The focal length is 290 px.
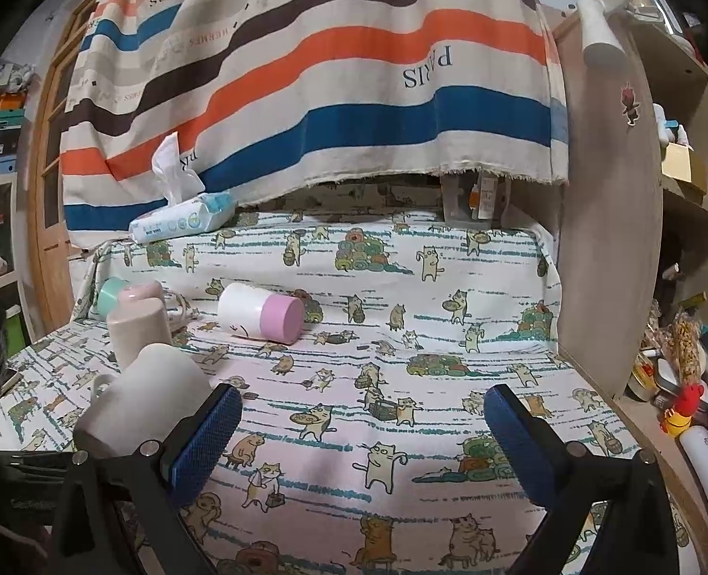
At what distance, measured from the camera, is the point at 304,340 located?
40.5cm

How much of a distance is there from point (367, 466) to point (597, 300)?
336mm

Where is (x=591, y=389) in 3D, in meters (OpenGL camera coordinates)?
(0.277, -0.115, -0.241)

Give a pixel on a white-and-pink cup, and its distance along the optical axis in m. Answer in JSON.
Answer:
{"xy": [261, 319], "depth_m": 0.372}

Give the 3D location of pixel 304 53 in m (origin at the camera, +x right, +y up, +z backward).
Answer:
(-0.081, 0.366, -0.344)

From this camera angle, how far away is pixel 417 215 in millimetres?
494

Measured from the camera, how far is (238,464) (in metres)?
0.186

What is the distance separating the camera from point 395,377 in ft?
1.040

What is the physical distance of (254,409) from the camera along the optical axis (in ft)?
0.837

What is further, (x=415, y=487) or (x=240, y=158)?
(x=240, y=158)

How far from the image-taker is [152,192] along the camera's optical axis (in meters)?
0.522

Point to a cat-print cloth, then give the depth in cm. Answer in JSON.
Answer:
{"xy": [411, 313], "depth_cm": 44.6}

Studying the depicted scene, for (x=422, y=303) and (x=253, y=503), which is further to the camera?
(x=422, y=303)

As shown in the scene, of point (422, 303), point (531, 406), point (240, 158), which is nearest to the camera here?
point (531, 406)

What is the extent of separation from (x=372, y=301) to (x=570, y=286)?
30.6cm

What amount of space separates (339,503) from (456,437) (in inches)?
4.58

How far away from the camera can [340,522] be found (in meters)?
0.140

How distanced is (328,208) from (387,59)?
0.991 feet

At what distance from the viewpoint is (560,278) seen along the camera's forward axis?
36.7 centimetres
